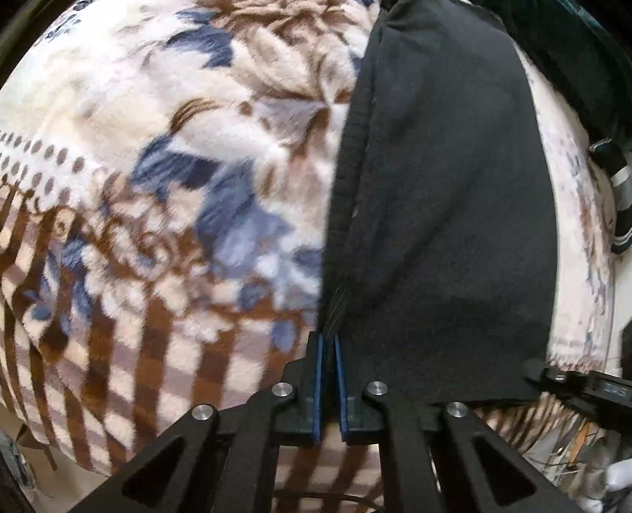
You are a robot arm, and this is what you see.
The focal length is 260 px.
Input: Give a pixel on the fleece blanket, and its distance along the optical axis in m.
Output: (155, 153), 0.112 m
